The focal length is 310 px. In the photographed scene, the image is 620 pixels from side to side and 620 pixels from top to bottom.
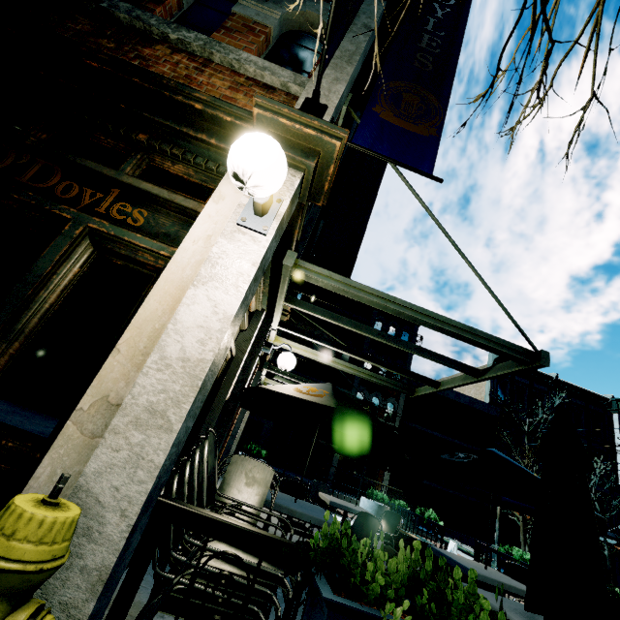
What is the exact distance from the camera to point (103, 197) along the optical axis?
2.31 m

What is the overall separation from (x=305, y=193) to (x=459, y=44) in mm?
3098

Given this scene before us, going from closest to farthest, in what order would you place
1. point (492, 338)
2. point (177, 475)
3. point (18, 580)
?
point (18, 580) → point (177, 475) → point (492, 338)

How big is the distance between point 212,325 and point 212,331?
3 centimetres

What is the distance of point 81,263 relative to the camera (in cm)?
211

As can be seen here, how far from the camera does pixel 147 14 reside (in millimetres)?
2748

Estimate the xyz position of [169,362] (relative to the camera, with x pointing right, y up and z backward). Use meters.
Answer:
(-0.73, -0.27, -1.61)

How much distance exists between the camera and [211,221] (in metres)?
2.16

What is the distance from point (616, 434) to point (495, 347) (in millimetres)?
27095

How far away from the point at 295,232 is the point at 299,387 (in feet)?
7.35

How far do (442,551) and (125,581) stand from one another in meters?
5.40

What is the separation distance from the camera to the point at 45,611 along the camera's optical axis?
1.01 metres

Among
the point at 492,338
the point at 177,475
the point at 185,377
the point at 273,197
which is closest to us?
the point at 185,377

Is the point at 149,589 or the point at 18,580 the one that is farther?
the point at 149,589

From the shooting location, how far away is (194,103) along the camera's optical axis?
2.30 metres

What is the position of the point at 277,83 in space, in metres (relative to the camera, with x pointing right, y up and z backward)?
(-0.29, 2.03, -2.78)

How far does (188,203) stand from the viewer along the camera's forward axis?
2.33 m

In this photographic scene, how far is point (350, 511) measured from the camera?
653 cm

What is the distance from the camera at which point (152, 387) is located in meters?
1.55

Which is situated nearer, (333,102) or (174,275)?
(174,275)

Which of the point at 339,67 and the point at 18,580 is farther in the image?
the point at 339,67

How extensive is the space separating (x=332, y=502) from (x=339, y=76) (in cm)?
721

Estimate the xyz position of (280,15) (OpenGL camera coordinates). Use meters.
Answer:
(-0.30, 3.04, -3.19)
